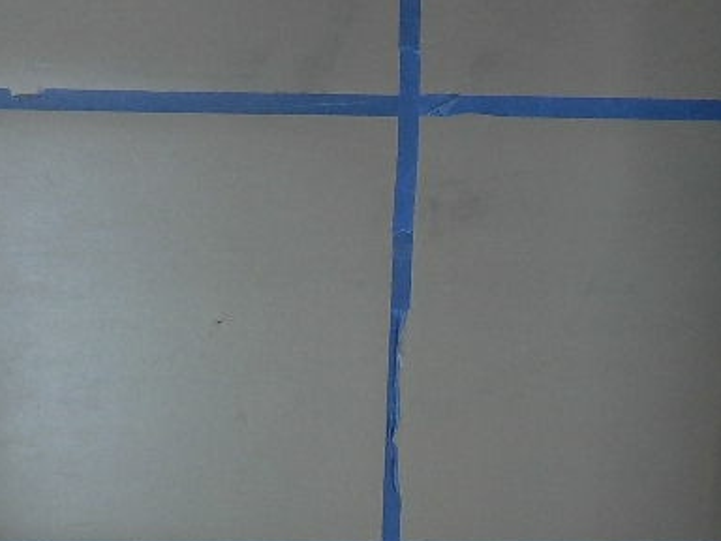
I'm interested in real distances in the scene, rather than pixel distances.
The distance of the point at x=684, y=494 from the point at x=237, y=455 is about 24.6 cm.
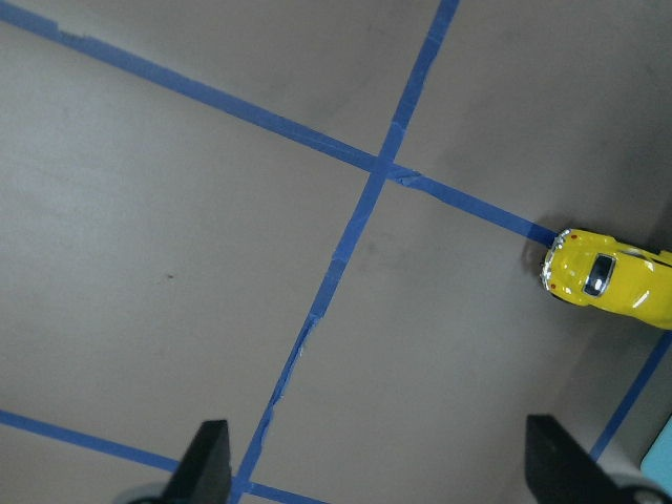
The distance of the point at x=60, y=448 from the point at x=105, y=50 is about 25.6 cm.
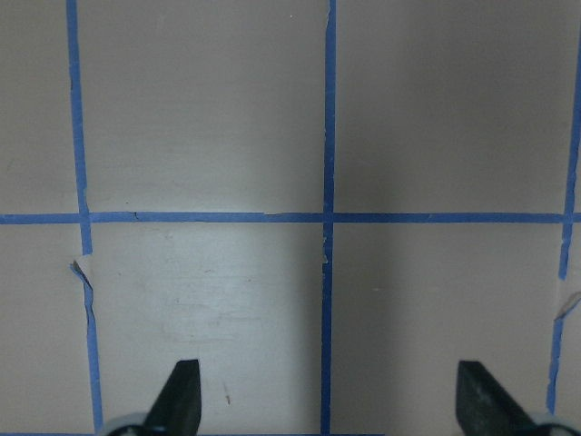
The distance of the point at x=404, y=68 from the point at x=348, y=83 is about 5.5 cm.
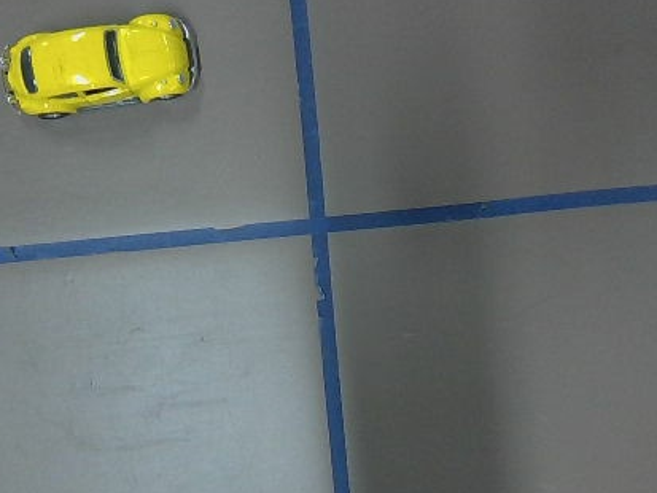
The distance of the point at x=288, y=170 from the point at x=86, y=458 is about 22.5 cm.
